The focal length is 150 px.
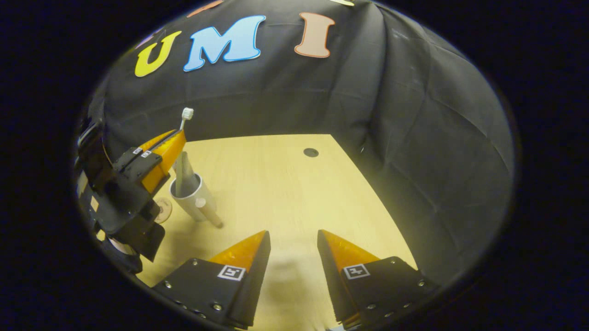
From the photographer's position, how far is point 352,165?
0.509m

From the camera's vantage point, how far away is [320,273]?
21.7cm

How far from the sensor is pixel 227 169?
0.422 metres

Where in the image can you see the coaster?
(163, 208)

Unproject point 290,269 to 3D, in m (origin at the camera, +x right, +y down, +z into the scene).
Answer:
(-0.009, 0.217, 0.222)

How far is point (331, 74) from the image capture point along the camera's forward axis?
1.706ft

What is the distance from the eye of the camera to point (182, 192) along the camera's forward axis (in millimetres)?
238

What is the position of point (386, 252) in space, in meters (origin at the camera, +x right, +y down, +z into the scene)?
(0.218, 0.225, 0.250)

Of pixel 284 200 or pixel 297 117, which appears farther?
pixel 297 117

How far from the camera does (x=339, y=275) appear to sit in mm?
66

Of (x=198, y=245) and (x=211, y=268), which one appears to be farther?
(x=198, y=245)

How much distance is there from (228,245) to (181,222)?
141 mm

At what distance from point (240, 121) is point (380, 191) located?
708 millimetres

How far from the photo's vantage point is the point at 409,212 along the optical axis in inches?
16.28

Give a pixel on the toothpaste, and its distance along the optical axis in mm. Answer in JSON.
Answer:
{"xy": [185, 174], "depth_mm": 229}

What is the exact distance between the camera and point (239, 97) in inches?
20.22

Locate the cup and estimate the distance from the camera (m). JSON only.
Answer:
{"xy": [193, 196], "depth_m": 0.229}

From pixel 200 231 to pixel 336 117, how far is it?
73.8cm

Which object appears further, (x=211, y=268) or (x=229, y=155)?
(x=229, y=155)

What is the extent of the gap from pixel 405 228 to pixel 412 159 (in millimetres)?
302
